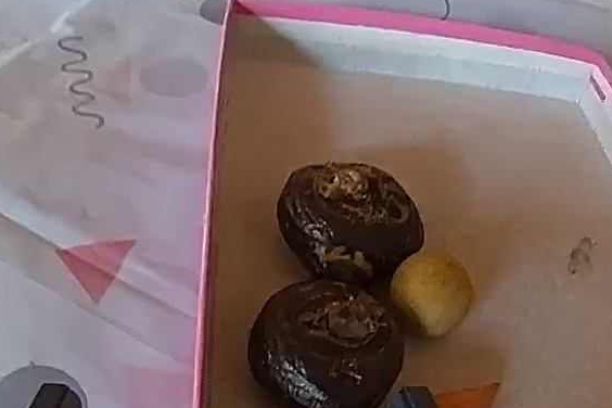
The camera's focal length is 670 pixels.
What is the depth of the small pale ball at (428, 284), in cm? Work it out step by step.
Real size ≈ 2.5 cm
Endpoints: (411, 256), (454, 327)
Size in pixels = √((454 - 411)² + (327 - 256)²) = 83 px
Depth = focal length · real size / size in pixels = 670 · 2.5 / 83 = 20.2 cm
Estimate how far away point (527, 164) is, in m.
0.264
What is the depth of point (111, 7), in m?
0.321
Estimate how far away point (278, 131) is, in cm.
26.1
